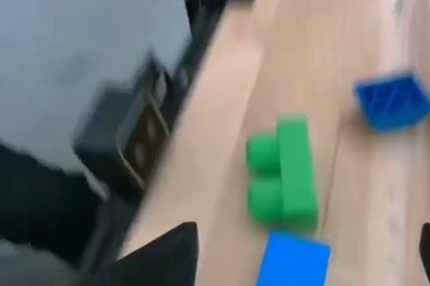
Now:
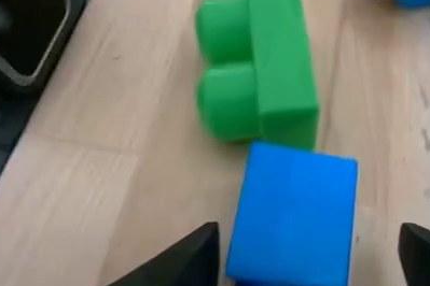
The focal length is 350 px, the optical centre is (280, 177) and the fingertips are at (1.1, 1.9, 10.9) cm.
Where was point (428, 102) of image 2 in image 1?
[393, 198]
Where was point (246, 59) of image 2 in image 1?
[276, 173]
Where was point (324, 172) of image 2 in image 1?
[310, 252]
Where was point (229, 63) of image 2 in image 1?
[266, 176]
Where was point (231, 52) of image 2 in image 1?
[268, 170]
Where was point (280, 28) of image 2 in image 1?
[297, 159]
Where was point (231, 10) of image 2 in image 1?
[268, 145]
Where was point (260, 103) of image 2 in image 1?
[284, 203]
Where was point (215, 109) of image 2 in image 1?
[257, 206]
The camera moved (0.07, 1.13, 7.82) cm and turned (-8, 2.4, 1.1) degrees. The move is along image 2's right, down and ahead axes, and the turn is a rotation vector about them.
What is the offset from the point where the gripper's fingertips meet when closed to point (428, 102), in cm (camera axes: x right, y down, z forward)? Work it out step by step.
Match in image 1: (393, 198)
Lens distortion: small
With the camera's turn undone = (393, 198) rotated by (8, -2.4, -1.1) degrees = (377, 147)
Shift in x = 377 - 428 = -51 px
Pixels from centre = 377 - 280 = 97 px
Depth = (focal length * move right - pixels from centre * move ahead) / shift = (350 * 0.07 - 97 * 7.82) / (-51) = (24.5 - 758.54) / (-51) = -734.04 / (-51) = 14.4 cm
Right of the camera = (x - centre x) * depth / focal length = (428 - 280) * 14.4 / 350 = 6.1 cm
Down from the camera = (y - centre y) * depth / focal length = (102 - 177) * 14.4 / 350 = -3.1 cm
Offset = (right, down, depth) - fingertips = (6.1, -3.1, 14.4) - (1.1, 1.9, 10.9) = (5.0, -5.0, 3.5) cm
Is that point where the fingertips would close? no
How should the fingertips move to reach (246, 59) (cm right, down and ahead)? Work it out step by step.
Match in image 1: (276, 173)
Lens distortion: small
With the camera's turn undone = (276, 173) rotated by (8, -2.4, -1.1) degrees = (261, 124)
Shift in y = 124 - 59 = 65 px
Pixels from centre = 124 - 177 = -53 px
Depth = (focal length * move down - pixels from centre * move ahead) / shift = (350 * 1.13 - (-53) * 7.82) / 65 = (395.5 - (-414.46)) / 65 = 809.96 / 65 = 12.5 cm
Right of the camera = (x - centre x) * depth / focal length = (246 - 280) * 12.5 / 350 = -1.2 cm
Down from the camera = (y - centre y) * depth / focal length = (59 - 177) * 12.5 / 350 = -4.2 cm
Offset = (right, down, depth) - fingertips = (-1.2, -4.2, 12.5) - (1.1, 1.9, 10.9) = (-2.3, -6.1, 1.6) cm
Is that point where the fingertips would close? no
